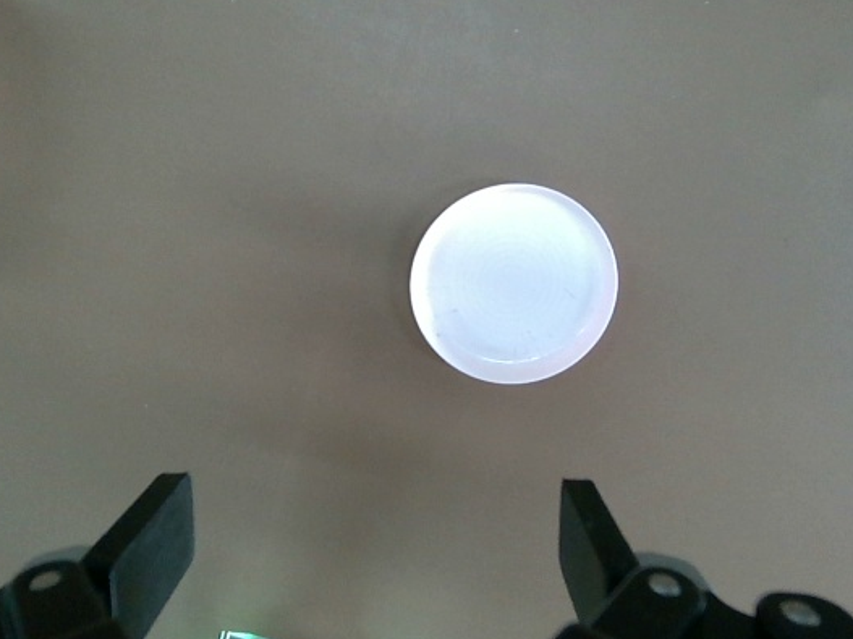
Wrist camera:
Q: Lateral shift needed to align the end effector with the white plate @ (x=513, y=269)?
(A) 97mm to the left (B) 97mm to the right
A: B
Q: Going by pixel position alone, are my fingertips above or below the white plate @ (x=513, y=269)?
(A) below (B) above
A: A
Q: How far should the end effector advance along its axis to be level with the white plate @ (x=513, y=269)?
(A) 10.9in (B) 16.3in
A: B
